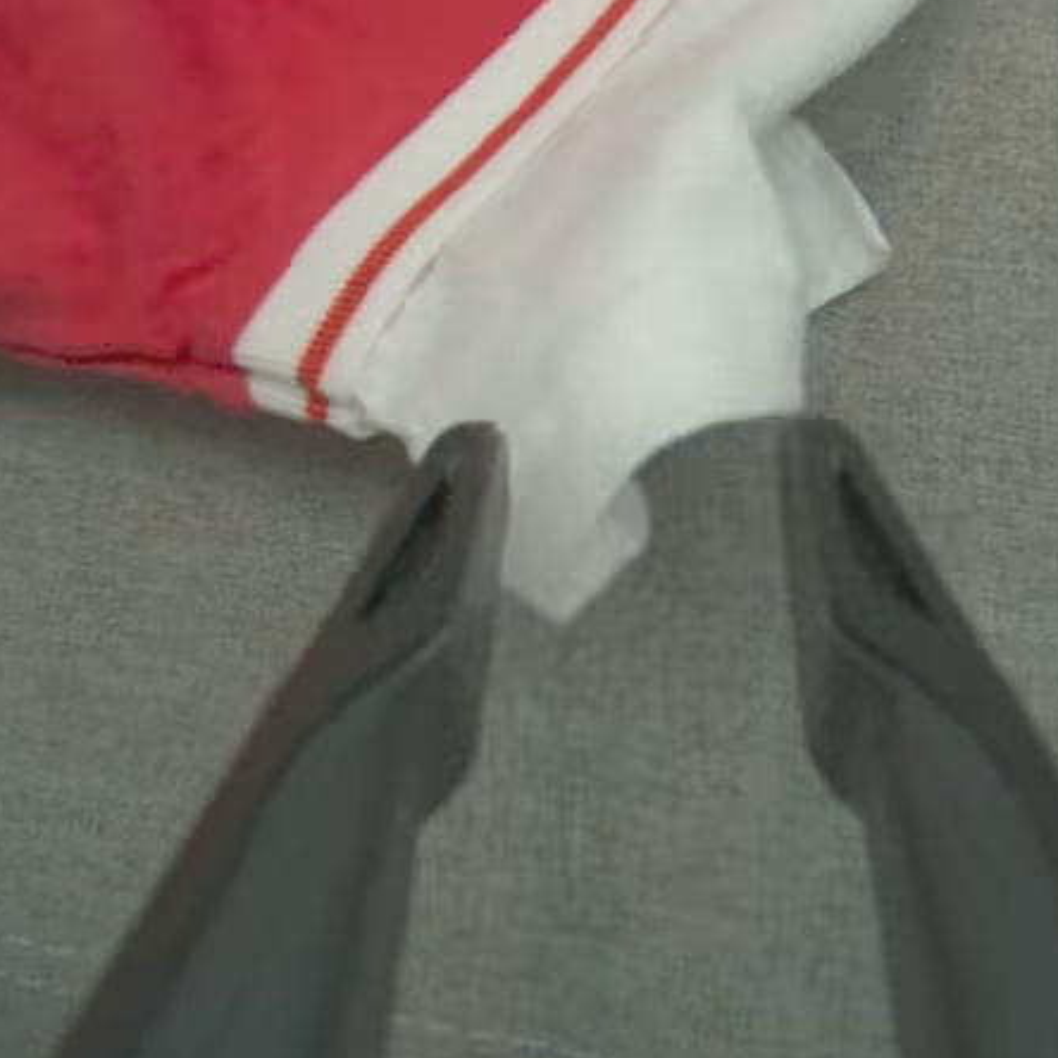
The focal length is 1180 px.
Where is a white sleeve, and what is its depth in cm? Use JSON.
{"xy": [620, 268], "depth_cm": 14.2}
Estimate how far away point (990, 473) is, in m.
0.17
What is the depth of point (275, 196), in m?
0.18
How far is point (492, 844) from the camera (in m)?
0.17
